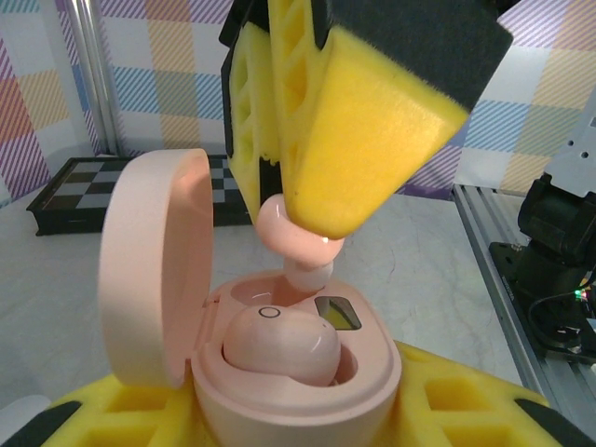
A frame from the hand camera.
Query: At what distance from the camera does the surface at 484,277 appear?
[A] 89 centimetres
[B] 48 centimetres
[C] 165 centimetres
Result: B
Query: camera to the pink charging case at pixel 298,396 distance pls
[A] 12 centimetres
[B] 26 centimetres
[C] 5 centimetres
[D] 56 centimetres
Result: C
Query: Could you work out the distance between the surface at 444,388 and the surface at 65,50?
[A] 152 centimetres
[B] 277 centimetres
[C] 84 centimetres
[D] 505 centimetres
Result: C
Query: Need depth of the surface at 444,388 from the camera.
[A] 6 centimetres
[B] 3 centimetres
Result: A
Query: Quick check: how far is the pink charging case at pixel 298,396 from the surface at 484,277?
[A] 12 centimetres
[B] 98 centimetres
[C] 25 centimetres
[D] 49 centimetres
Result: D
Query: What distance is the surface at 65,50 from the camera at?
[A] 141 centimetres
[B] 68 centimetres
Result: B
